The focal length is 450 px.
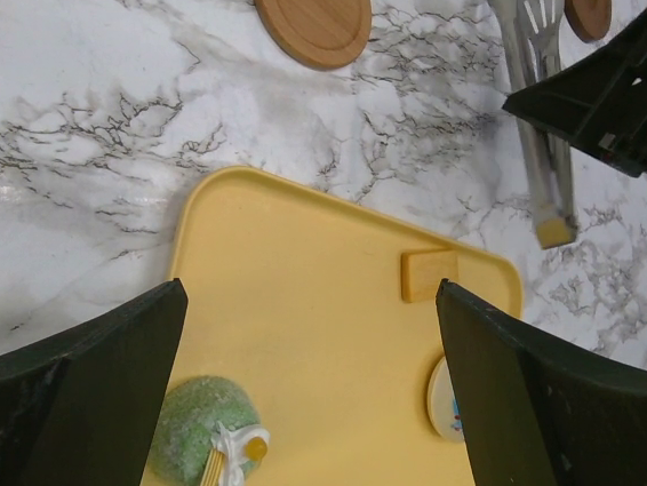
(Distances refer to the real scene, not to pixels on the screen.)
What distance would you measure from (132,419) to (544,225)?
0.317 meters

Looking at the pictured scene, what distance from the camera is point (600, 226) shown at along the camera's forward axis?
0.522 metres

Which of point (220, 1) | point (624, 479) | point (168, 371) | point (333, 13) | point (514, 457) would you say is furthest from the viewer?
point (333, 13)

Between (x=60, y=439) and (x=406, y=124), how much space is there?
302 mm

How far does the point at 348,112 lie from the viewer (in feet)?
0.989

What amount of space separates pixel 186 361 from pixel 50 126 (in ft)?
0.423

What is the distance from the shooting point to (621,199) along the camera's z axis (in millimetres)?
560

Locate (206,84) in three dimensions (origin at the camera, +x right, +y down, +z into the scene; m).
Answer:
(-0.064, -0.087, 0.244)

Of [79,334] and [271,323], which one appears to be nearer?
[79,334]

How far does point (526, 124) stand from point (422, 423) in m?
0.241

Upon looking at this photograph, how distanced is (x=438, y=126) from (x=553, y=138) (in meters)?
0.086

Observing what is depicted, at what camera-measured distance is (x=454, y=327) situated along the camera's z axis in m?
0.131

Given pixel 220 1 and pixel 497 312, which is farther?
pixel 220 1

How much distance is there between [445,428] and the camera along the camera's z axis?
33.2 centimetres

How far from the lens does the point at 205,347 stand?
237 millimetres

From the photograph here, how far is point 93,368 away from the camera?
0.307ft

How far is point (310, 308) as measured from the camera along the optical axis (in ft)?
0.906

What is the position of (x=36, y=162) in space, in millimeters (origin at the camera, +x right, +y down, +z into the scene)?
(-127, -35, 197)

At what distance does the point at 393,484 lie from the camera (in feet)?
1.030

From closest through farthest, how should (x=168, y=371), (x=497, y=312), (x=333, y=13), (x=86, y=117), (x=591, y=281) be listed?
(x=497, y=312)
(x=168, y=371)
(x=86, y=117)
(x=333, y=13)
(x=591, y=281)

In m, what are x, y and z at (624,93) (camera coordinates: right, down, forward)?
(0.188, -0.094, 0.273)

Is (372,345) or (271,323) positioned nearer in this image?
(271,323)

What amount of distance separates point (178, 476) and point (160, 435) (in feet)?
0.066
